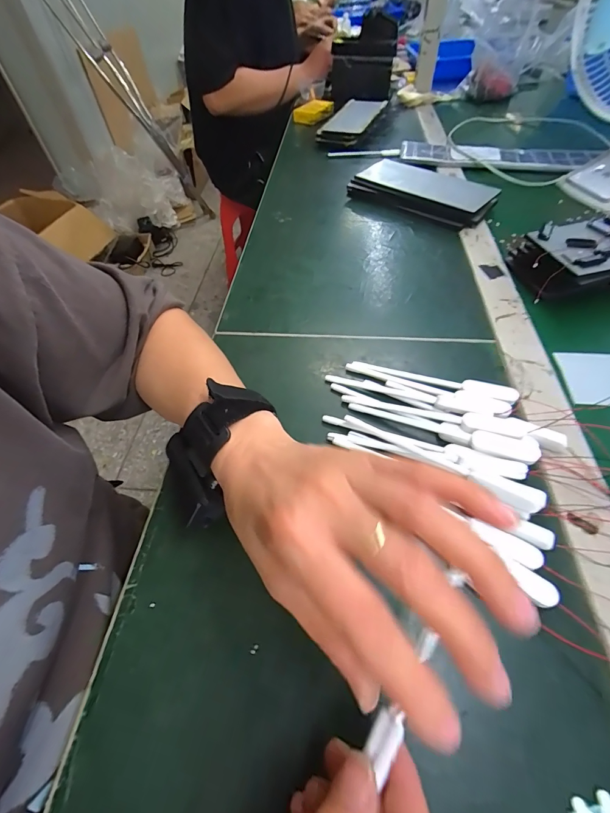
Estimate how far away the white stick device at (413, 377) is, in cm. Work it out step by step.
Opposite edges: (346, 364), (519, 396)
True size ≈ 16.3 cm
Apparent size = √((519 − 346)² + (396 − 364)²) = 176 px
Focal length ≈ 350 px
Distance from the camera = focal length × true size / apparent size = 350 × 16.3 / 176 = 32.4 cm
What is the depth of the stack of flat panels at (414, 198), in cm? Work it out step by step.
Opposite edges: (357, 173), (486, 213)
True size ≈ 20.7 cm
Apparent size = √((486 − 357)² + (213 − 173)²) = 135 px
Distance from the camera = focal length × true size / apparent size = 350 × 20.7 / 135 = 53.7 cm
